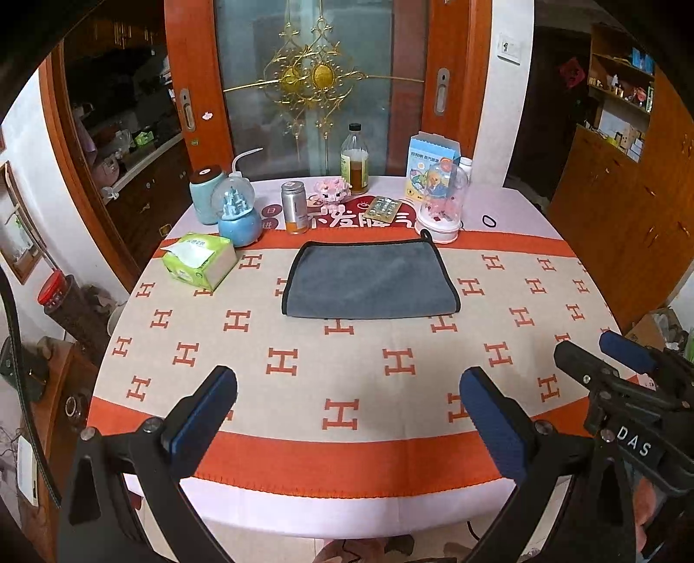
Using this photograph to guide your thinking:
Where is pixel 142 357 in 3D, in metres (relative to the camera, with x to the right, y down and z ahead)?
(-0.372, 0.116, 0.375)

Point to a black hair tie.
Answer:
(489, 221)

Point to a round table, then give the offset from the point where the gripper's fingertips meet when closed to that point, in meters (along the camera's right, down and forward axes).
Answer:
[347,437], offset (0.003, 0.152, 0.182)

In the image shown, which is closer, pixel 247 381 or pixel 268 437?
pixel 268 437

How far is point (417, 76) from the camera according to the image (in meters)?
0.576

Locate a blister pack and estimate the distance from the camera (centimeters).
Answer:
[382,208], 65.0 centimeters

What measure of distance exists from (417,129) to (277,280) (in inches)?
25.76

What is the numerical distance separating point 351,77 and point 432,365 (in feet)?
2.506

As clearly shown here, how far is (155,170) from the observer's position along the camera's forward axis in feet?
4.240

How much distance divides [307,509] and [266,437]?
4.42 inches

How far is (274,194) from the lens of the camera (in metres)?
0.724

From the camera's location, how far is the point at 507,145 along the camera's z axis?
68.9 centimetres

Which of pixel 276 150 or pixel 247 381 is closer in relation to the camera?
pixel 247 381

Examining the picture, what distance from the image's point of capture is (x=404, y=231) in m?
0.592

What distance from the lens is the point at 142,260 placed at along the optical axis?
1.239m

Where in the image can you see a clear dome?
(440,201)

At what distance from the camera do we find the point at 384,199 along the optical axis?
0.678 m

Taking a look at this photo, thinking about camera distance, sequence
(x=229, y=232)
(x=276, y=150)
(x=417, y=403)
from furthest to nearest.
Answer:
(x=276, y=150), (x=229, y=232), (x=417, y=403)

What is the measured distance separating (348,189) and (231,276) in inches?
13.96

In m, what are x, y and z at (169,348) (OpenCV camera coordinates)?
(-0.309, 0.097, 0.390)

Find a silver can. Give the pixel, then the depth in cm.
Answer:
[295,208], 54.0 cm

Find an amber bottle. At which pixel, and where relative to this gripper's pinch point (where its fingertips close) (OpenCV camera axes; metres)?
[355, 160], offset (0.026, -0.376, 0.494)

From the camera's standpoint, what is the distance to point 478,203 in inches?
27.58
